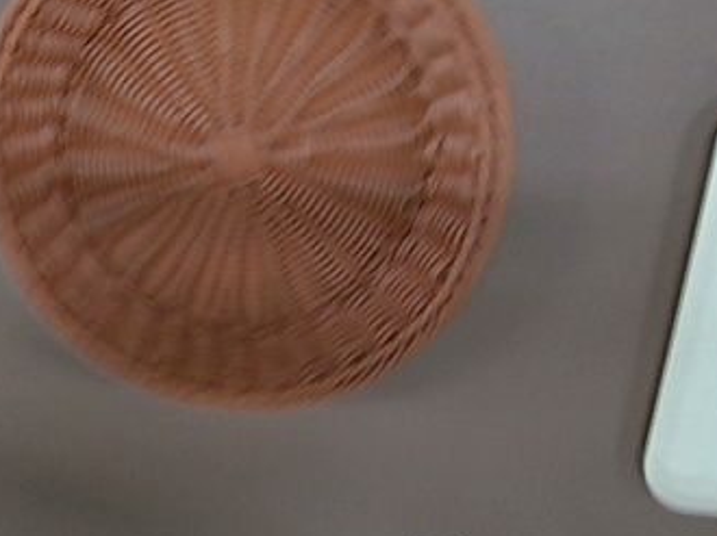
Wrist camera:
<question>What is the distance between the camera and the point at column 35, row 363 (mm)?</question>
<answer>537 millimetres from the camera.</answer>
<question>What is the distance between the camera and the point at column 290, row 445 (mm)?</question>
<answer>559 millimetres from the camera.</answer>
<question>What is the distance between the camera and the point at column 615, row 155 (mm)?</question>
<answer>516 millimetres from the camera.</answer>
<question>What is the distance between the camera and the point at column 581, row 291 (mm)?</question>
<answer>538 millimetres from the camera.</answer>
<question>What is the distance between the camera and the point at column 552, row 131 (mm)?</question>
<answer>511 millimetres from the camera.</answer>
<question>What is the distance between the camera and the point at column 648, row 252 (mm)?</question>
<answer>534 millimetres from the camera.</answer>
